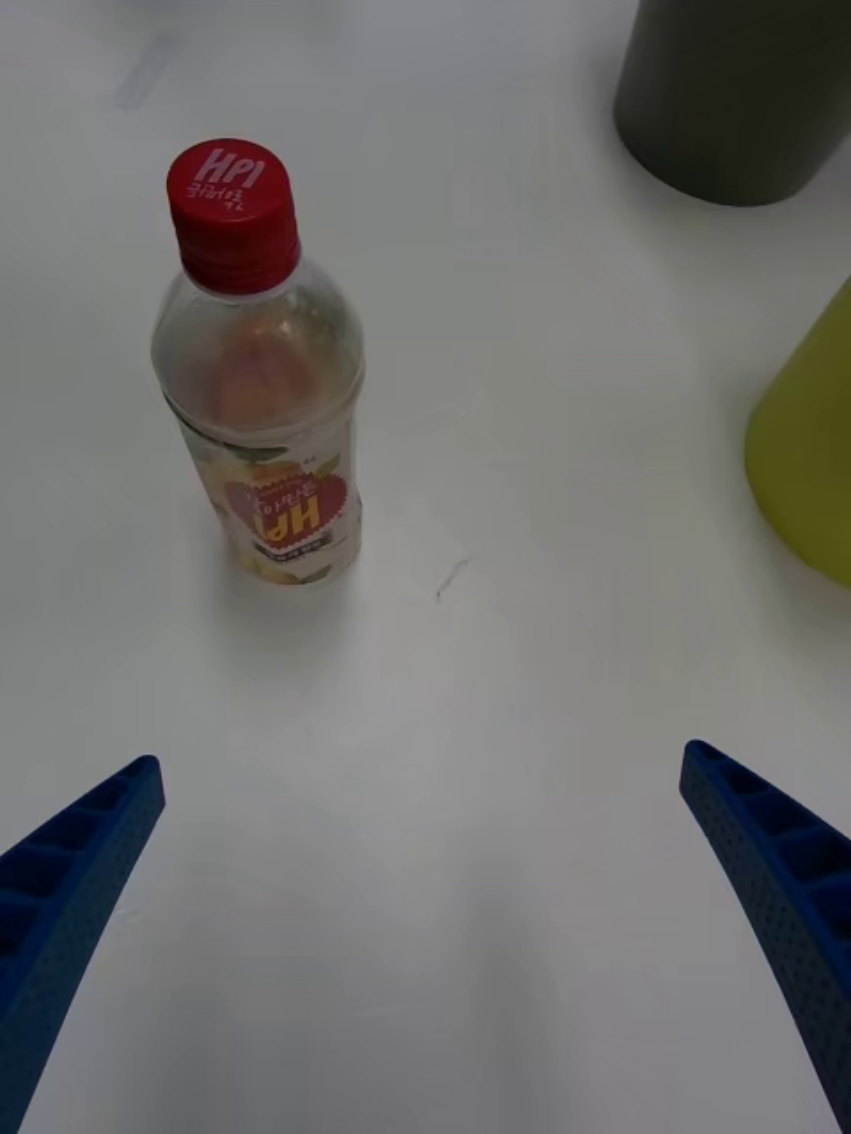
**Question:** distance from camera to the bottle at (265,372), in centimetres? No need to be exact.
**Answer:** about 20 centimetres

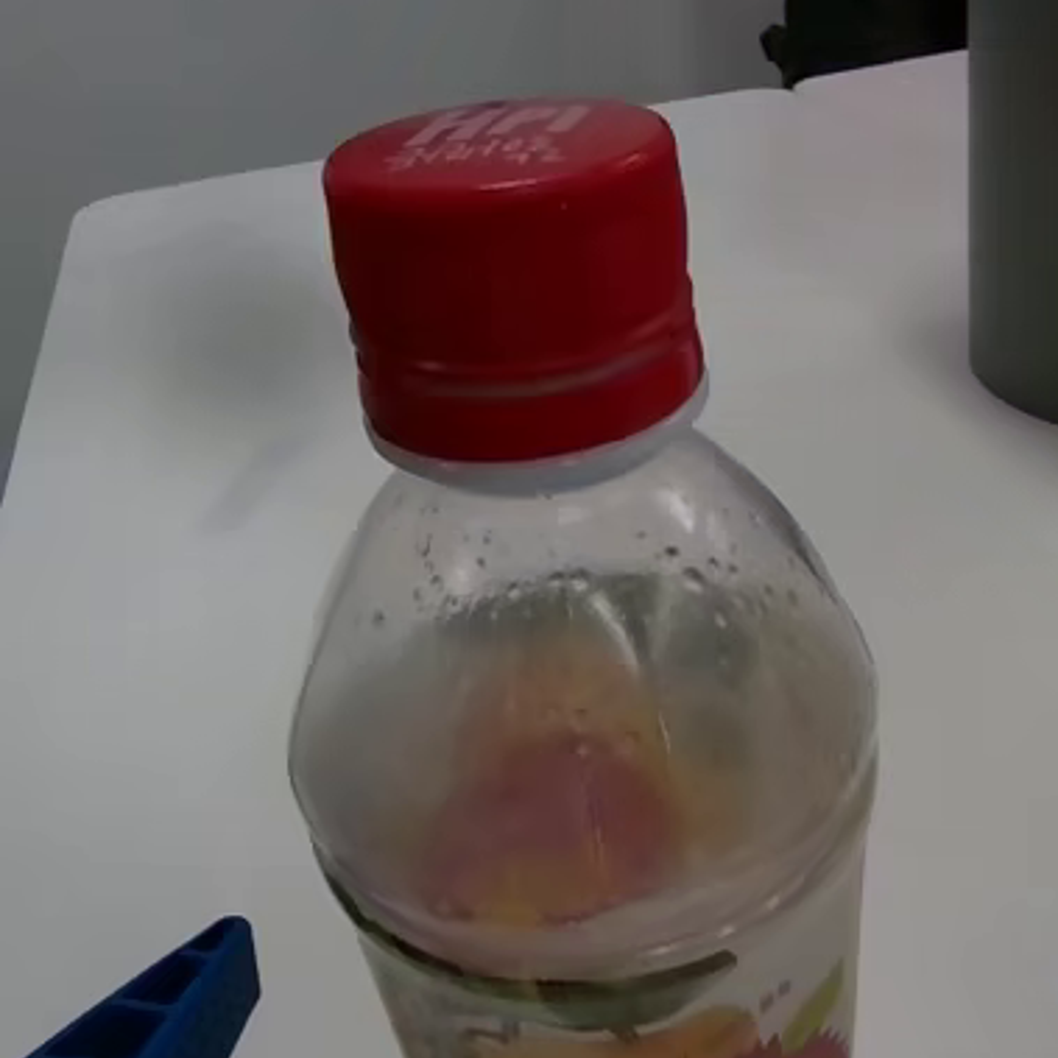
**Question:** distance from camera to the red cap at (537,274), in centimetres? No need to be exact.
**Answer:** about 8 centimetres

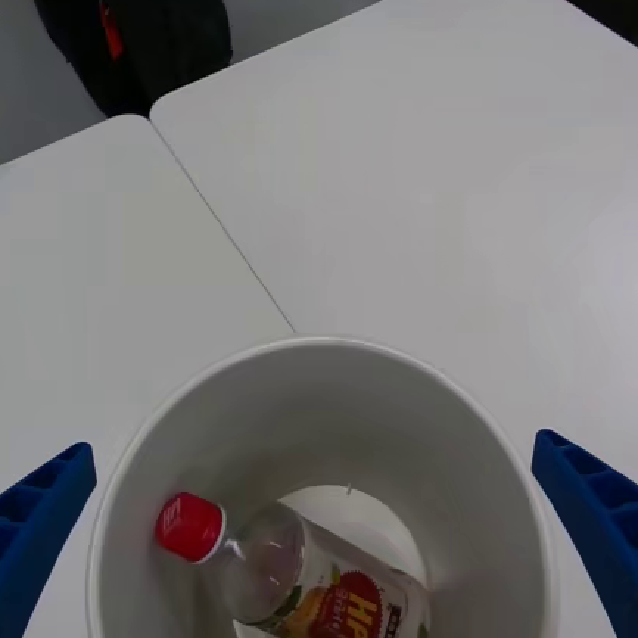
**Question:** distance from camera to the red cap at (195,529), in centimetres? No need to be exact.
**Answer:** about 31 centimetres

